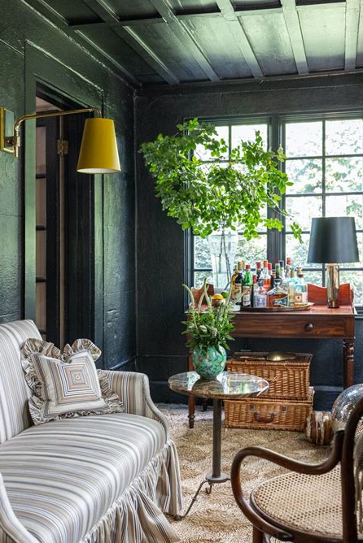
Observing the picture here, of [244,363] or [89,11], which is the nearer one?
[89,11]

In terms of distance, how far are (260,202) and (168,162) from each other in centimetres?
79

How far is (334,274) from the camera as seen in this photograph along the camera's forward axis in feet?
15.1

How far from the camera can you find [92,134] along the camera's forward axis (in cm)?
293

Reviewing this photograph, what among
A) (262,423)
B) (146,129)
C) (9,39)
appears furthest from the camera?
(146,129)

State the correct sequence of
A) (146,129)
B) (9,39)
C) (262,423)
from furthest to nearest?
(146,129), (262,423), (9,39)

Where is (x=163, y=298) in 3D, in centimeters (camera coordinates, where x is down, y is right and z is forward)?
(23, -15, 524)

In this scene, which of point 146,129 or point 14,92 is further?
point 146,129

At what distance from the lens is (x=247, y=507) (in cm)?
180

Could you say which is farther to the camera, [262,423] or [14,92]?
[262,423]

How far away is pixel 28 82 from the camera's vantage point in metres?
3.42

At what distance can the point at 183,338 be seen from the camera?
519cm

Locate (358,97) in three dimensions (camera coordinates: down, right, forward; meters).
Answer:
(-1.36, 1.38, 4.86)

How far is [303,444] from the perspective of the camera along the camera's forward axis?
4.04 m

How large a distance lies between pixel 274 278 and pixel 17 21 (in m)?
2.51

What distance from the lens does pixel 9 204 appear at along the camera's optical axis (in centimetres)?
327

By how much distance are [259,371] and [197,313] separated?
53.4 inches

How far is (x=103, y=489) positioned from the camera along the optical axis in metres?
2.22

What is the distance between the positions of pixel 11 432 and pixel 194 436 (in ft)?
6.04

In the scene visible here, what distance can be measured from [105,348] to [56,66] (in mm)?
1989

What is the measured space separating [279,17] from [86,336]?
2447 mm

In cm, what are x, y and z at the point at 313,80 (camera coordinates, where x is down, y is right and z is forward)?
(-152, 105, 493)

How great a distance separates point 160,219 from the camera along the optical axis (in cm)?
523
